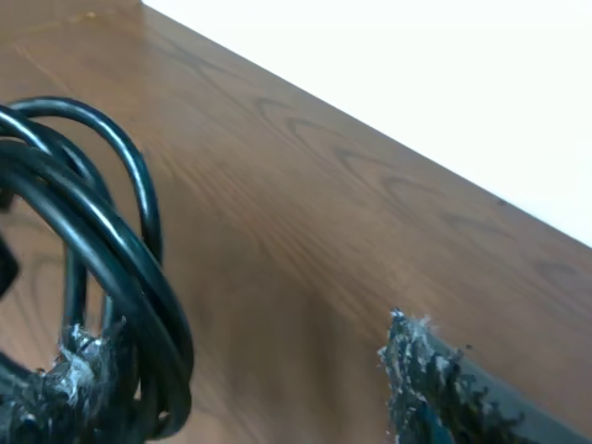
[request] Compare the depth of pixel (238, 322) and pixel (250, 133). Which is farther?
[A] pixel (250, 133)
[B] pixel (238, 322)
[reply] A
[request] How much distance lies between pixel (549, 390) and pixel (442, 421), point to point?
[A] 384.0 centimetres
[B] 97.5 centimetres
[C] 193.4 centimetres
[D] 49.1 centimetres
[reply] D
[request] What's the distance from my viewpoint to pixel (381, 387)?
[A] 366.1 centimetres
[B] 43.9 centimetres
[C] 180.5 centimetres
[D] 89.0 centimetres
[reply] B
[request] Work out how far pixel (549, 390) is from the camera's viewpoint.
[A] 118.3 centimetres
[B] 46.6 centimetres
[C] 74.2 centimetres
[D] 188.7 centimetres
[reply] B
